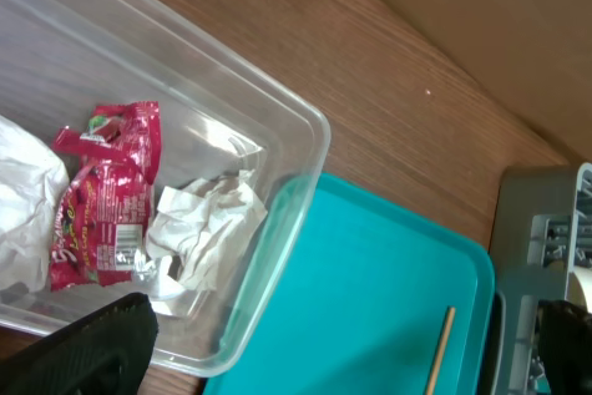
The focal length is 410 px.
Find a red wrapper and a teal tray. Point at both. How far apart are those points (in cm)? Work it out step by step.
Red wrapper: at (105, 212), depth ≈ 28.6 cm
Teal tray: at (381, 268), depth ≈ 42.7 cm
Offset in the image plane ≈ 22.0 cm
Depth offset = 42.7 − 28.6 = 14.1 cm
Straight-line distance = √(offset in the image plane² + depth offset²) = √(22.0² + 14.1²) = 26.1 cm
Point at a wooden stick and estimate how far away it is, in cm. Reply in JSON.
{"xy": [451, 309], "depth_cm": 47.0}
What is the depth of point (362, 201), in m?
0.417
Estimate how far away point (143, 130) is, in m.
0.292
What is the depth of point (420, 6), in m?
0.463
